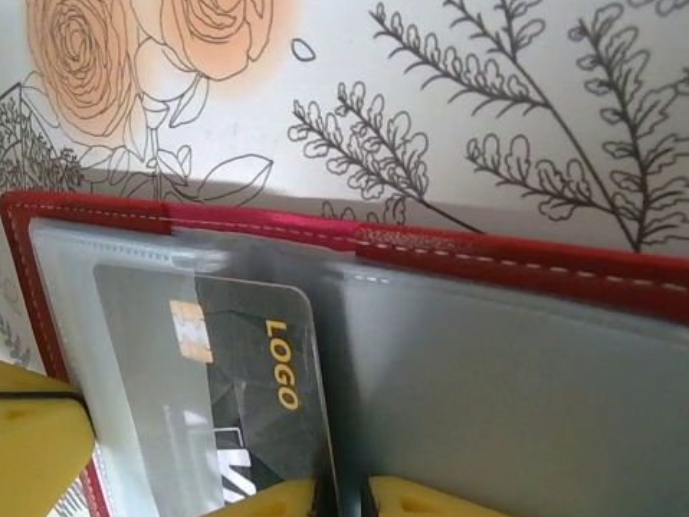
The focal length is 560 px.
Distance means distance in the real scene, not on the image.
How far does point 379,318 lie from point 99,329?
0.068 metres

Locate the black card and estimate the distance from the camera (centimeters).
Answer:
[253, 375], 9.3 centimeters

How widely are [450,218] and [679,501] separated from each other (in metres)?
0.044

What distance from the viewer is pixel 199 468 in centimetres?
11.3

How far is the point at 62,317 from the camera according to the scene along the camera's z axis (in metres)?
0.130

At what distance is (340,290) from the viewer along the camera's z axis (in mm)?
85

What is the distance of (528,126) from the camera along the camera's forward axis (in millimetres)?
69

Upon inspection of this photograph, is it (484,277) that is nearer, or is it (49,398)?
(484,277)

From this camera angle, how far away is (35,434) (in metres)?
0.120

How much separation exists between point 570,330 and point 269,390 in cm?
4.9

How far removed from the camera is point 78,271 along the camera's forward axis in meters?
0.117

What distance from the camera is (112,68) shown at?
0.112 m

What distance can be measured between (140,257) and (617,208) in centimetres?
7.8

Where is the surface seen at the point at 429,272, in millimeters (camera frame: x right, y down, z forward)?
(12, 2, 77)

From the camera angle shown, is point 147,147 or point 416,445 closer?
point 416,445

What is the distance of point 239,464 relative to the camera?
10.3 cm

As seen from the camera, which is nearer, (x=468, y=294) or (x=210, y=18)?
(x=468, y=294)

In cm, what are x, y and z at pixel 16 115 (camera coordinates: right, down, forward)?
(-8.1, -3.5, 13.9)
